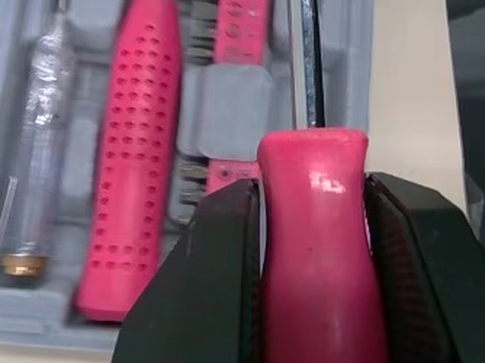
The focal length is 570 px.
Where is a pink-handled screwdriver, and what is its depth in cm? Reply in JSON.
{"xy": [311, 292], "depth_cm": 8.0}
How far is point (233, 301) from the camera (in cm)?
6.5
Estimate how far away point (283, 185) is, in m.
0.089
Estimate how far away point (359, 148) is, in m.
0.091
